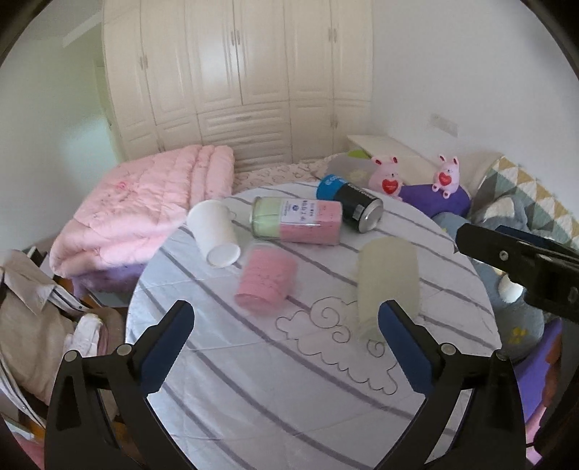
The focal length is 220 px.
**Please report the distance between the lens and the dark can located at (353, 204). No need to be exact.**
34 cm

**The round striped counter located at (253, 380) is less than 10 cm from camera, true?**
no

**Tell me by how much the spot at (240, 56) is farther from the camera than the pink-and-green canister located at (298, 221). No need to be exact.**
100 cm

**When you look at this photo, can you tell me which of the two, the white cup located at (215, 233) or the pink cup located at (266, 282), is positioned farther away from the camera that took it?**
the white cup

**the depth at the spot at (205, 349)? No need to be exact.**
22 cm

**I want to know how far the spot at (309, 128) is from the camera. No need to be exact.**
181 cm

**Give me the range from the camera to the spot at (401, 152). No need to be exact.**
131 cm

